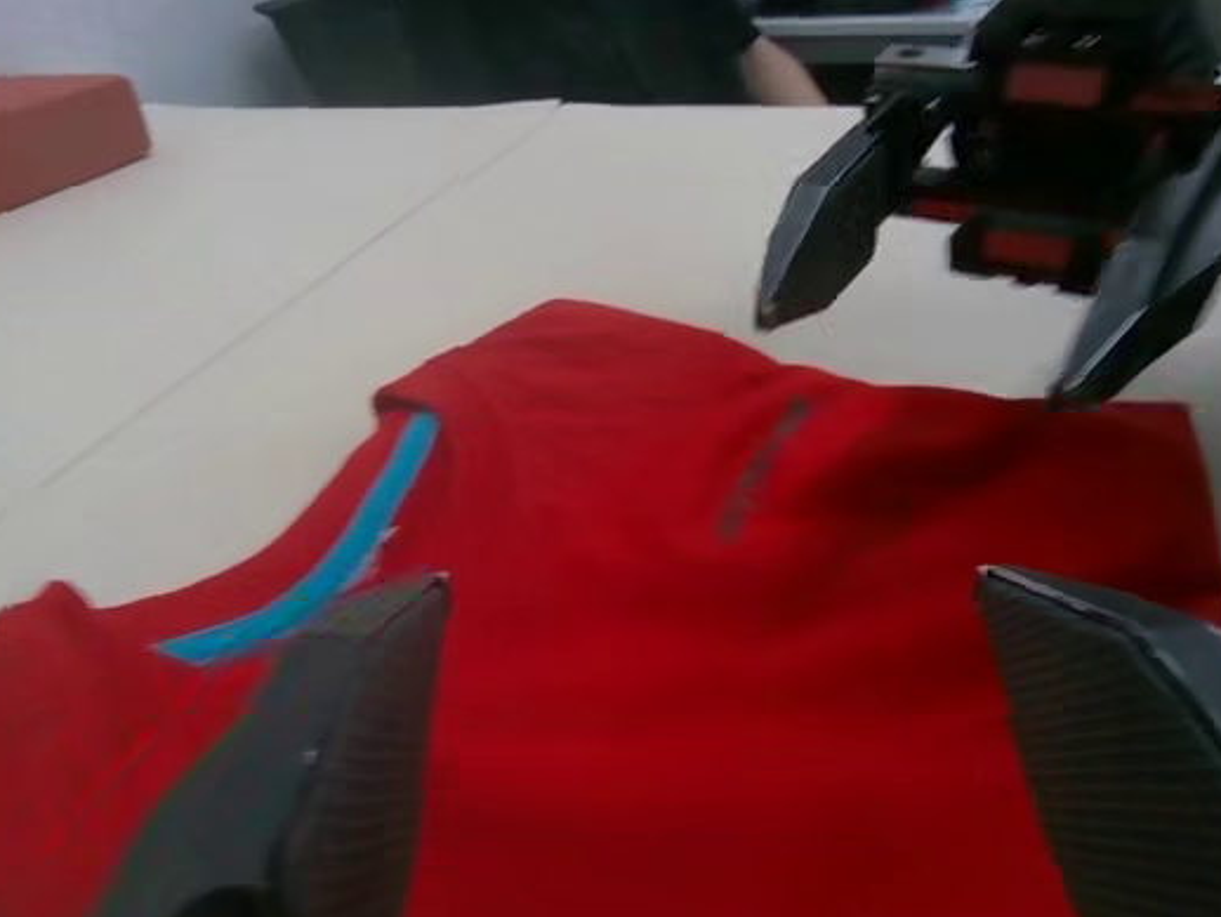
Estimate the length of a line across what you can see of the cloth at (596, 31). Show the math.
Physical span ≈ 34.2 cm
Edges: (406, 31), (757, 31)
Apparent span = 757 − 406 = 351 px
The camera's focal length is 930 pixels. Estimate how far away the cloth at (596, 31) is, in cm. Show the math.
Distance from the camera = focal length × physical span ÷ apparent span = 930 × 34.2 ÷ 351 = 90.6 cm
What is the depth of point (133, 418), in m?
0.332
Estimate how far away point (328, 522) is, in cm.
26.0
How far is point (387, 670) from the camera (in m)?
0.078
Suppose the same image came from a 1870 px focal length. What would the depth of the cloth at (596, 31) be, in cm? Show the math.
Distance from the camera = focal length × physical span ÷ apparent span = 1870 × 34.2 ÷ 351 = 182.2 cm
